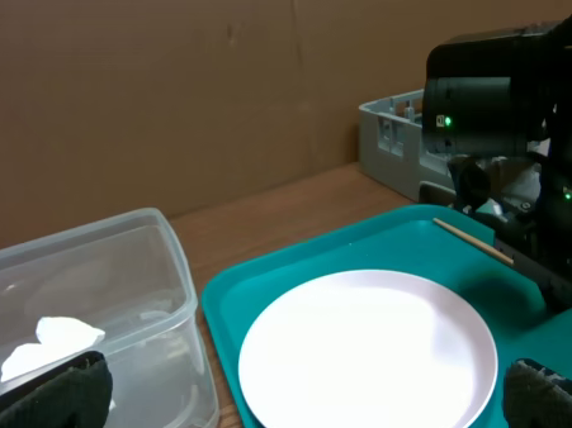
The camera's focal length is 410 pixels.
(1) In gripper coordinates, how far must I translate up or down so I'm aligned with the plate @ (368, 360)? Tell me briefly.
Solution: Move 15.6 centimeters down.
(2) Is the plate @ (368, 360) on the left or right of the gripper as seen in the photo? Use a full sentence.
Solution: Relative to my fingers, the plate @ (368, 360) is on my right.
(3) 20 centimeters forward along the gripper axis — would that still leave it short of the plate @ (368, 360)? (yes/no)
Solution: No
